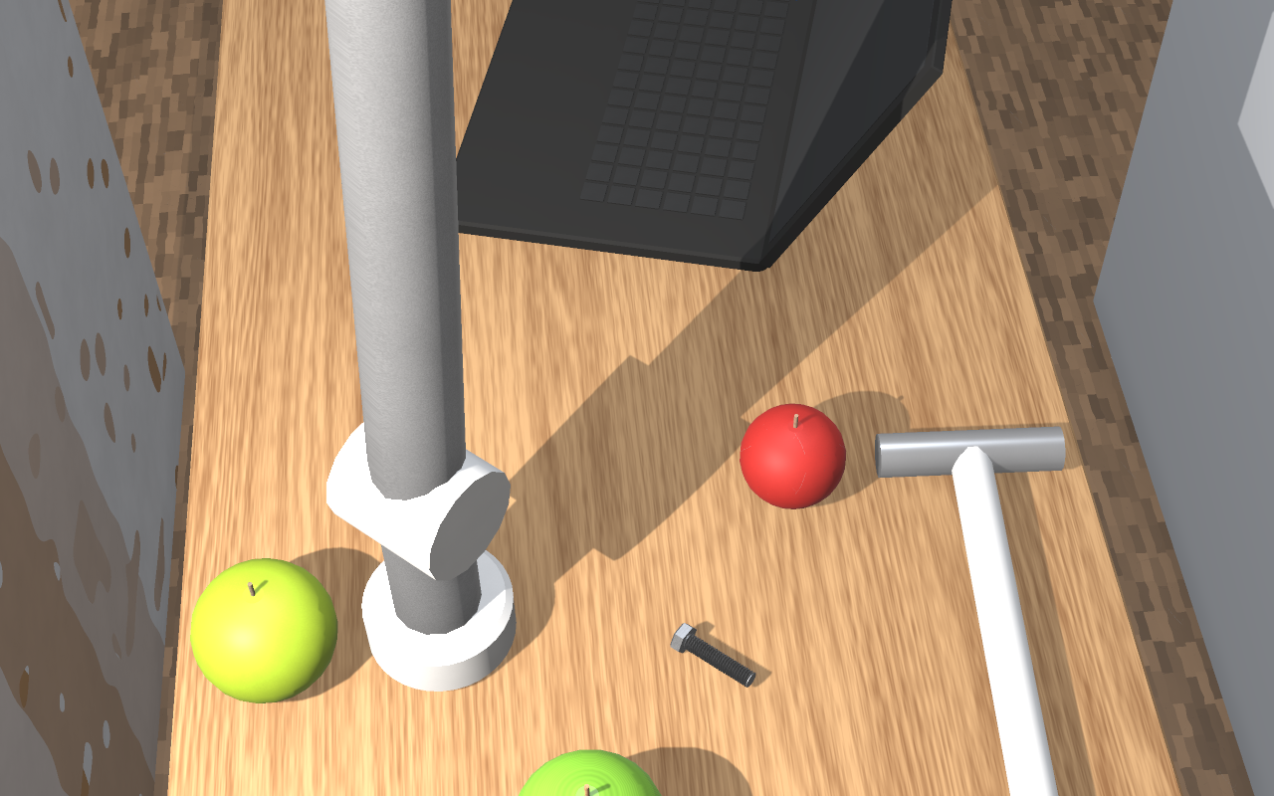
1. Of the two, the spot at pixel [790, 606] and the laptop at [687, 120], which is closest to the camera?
the spot at pixel [790, 606]
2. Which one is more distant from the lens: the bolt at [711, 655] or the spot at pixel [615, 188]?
the spot at pixel [615, 188]
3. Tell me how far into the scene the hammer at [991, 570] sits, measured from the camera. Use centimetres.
about 106.6cm
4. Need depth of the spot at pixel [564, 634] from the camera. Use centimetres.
about 107.2cm
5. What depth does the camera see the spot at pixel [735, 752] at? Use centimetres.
about 102.4cm
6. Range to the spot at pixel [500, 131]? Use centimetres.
about 131.4cm
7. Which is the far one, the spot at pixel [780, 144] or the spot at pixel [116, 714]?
the spot at pixel [116, 714]
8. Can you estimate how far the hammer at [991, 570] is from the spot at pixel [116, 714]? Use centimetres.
about 89.1cm
